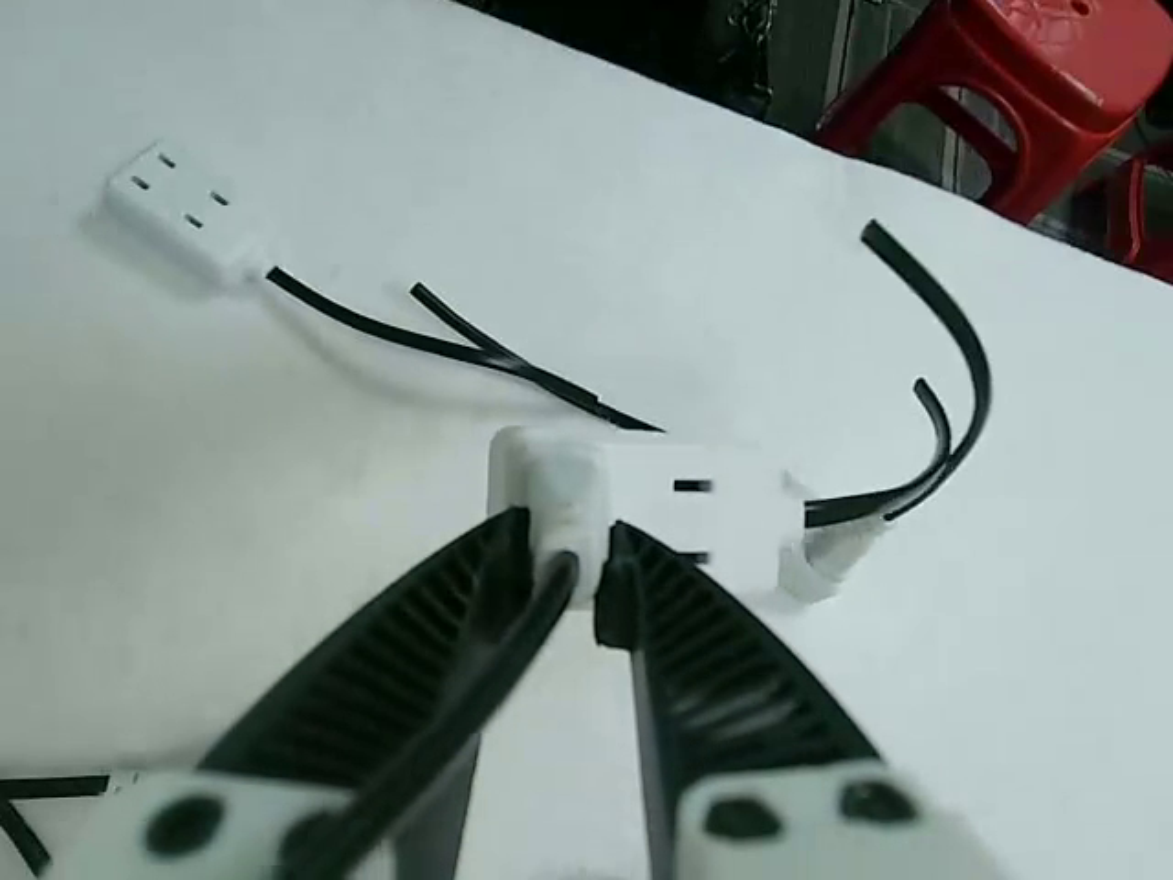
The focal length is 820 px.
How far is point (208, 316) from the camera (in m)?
0.28
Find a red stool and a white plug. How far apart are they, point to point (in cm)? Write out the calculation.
Red stool: pixel (1069, 68), depth ≈ 80.1 cm
White plug: pixel (165, 197), depth ≈ 28.1 cm
Gap in the image plane ≈ 66.1 cm
Depth gap = 80.1 - 28.1 = 52.0 cm
Total distance = sqrt(gap in the image plane^2 + depth gap^2) = sqrt(66.1^2 + 52.0^2) = 84.1 cm
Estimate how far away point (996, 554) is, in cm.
32.4
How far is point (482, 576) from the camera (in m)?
0.12
